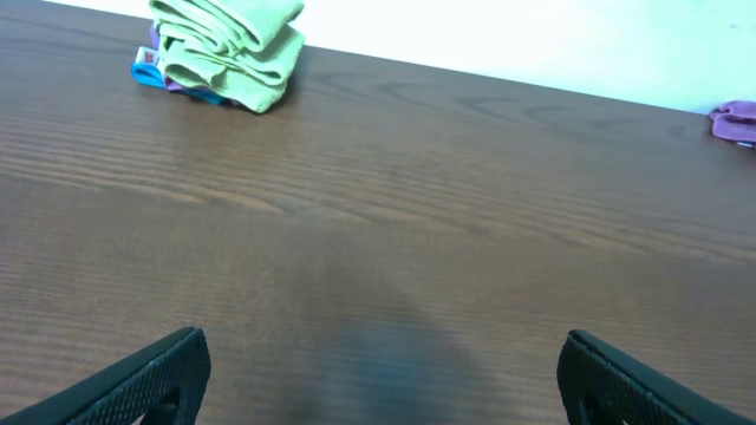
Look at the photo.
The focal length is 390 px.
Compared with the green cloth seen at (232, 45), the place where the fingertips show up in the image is lower.
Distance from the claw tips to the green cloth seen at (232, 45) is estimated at 0.363 metres.
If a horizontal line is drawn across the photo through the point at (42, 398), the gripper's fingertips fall above it.
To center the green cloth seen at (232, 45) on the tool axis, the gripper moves 0.143 metres left and 0.055 metres up.
